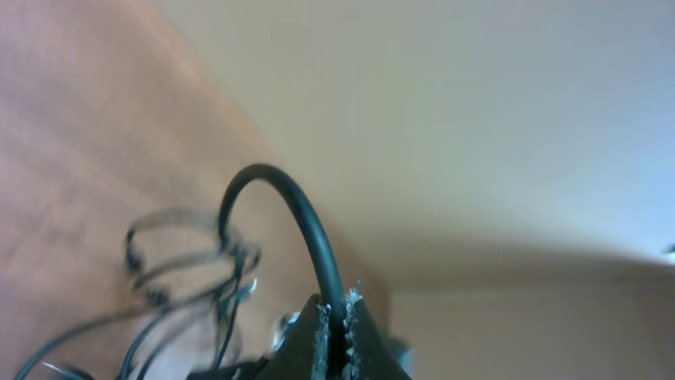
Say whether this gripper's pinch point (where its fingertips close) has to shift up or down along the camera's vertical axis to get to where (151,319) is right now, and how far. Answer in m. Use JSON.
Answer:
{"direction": "down", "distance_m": 0.115}

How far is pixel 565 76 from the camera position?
1.561ft

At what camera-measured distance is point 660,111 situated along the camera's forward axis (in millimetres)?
502

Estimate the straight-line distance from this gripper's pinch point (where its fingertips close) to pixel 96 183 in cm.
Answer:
37.5

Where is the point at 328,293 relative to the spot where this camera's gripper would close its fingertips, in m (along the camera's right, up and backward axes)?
(-0.002, 0.008, 0.009)

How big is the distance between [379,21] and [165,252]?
15.90 inches

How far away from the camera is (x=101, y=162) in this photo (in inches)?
14.62

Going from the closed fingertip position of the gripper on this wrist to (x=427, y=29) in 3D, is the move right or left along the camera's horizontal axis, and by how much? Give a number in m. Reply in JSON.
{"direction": "right", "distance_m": 0.119}

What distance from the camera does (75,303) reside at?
1.079 ft

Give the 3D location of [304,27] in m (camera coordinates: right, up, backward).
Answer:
(-0.048, 0.226, -0.474)

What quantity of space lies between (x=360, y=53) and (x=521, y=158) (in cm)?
35.0

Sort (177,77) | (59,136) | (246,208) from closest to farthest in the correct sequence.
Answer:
1. (59,136)
2. (177,77)
3. (246,208)

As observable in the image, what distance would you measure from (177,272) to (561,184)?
677mm

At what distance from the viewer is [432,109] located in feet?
1.81

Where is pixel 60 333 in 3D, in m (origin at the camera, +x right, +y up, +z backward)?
(-0.258, -0.132, -0.314)

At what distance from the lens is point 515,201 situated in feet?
2.31

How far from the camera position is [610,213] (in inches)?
27.32

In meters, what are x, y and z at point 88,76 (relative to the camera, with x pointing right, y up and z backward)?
(-0.275, 0.126, -0.372)

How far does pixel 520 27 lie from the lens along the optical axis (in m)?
0.43

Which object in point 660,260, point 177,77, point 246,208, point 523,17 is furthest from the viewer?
point 660,260

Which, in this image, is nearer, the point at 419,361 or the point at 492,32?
the point at 492,32

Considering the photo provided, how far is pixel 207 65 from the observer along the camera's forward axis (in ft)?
1.76

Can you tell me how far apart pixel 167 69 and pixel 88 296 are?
30.1cm

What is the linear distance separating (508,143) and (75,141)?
24.18 inches

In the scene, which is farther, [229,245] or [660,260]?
[660,260]

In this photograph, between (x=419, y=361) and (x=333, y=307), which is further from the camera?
(x=419, y=361)

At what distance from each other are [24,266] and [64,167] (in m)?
0.10
